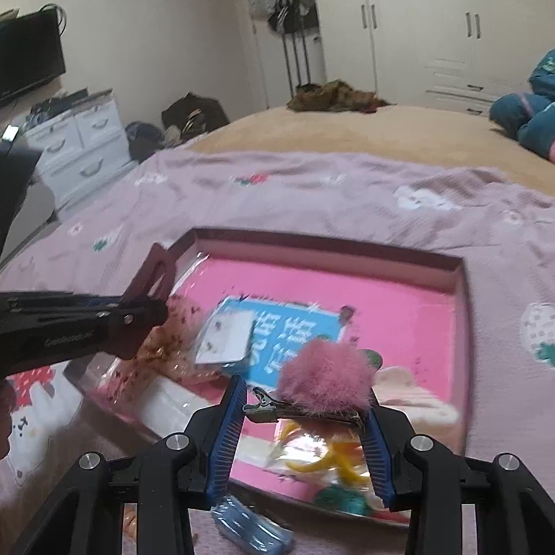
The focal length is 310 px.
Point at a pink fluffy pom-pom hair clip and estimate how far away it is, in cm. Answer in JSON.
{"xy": [325, 385], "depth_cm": 10.2}
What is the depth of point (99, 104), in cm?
100.1
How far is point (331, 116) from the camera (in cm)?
99.5
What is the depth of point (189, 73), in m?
1.831
